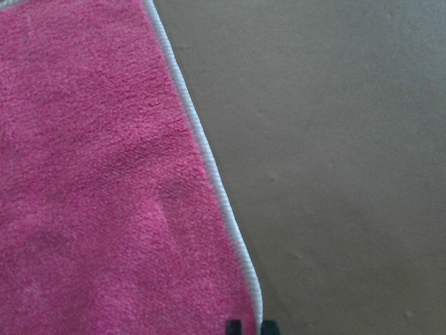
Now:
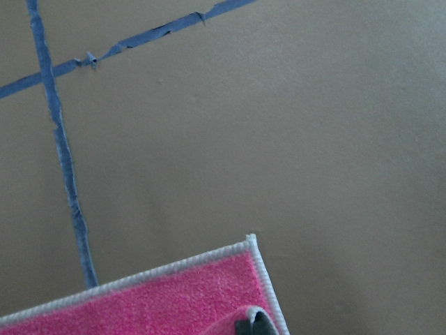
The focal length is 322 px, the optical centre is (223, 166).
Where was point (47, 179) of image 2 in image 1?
out of view
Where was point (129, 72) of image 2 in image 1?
out of view
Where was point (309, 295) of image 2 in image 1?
[232, 106]
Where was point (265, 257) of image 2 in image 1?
[188, 72]
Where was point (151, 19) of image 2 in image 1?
out of view
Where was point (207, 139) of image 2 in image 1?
out of view
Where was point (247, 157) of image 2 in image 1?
out of view
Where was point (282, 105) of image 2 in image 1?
out of view
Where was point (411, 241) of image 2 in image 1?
[342, 49]
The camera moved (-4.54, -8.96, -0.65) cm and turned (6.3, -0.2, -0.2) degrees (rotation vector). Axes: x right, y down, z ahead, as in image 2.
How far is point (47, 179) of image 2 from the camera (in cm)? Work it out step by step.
Same point in image 1: out of view, so can't triangulate
Estimated depth ≈ 22.7 cm
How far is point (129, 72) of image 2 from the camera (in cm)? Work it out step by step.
Same point in image 1: out of view, so can't triangulate
Estimated depth ≈ 24.5 cm
